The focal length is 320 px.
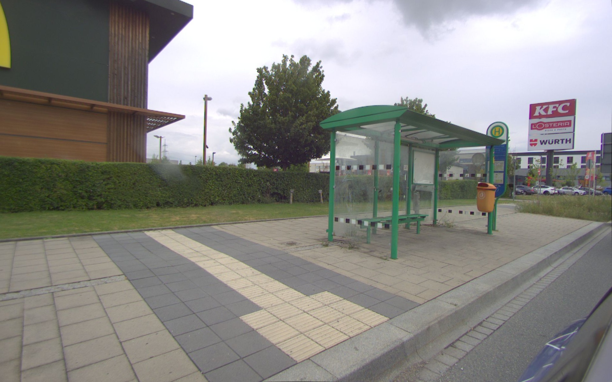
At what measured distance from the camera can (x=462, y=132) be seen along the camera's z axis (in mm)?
6702

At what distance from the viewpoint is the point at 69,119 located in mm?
13623

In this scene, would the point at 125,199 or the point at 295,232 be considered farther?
the point at 125,199

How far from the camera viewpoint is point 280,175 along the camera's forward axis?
13.4 m

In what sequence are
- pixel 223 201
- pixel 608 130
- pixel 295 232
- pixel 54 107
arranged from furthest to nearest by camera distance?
pixel 608 130
pixel 54 107
pixel 223 201
pixel 295 232

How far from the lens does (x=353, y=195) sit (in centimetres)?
1662

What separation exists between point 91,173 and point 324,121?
699 cm

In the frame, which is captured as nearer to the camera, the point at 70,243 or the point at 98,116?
the point at 70,243

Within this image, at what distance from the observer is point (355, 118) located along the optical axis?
5856mm

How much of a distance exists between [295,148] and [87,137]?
9.35 meters

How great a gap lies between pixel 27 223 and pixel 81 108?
910 cm

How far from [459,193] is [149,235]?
23.9m

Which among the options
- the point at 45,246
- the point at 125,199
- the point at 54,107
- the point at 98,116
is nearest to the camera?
the point at 45,246

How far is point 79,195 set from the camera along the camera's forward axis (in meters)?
8.95

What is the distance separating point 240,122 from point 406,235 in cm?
1007

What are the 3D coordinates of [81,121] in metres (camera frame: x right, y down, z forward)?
(-9.69, -2.80, 13.90)

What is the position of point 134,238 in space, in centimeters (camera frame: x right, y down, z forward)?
(-313, 92, 590)

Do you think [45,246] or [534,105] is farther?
[534,105]

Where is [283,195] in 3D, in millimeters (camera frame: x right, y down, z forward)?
(-802, 343, 14010)

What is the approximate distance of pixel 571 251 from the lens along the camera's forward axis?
7.09m

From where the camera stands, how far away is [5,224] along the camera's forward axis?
6526mm

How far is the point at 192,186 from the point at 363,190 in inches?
395

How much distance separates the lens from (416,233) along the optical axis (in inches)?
301
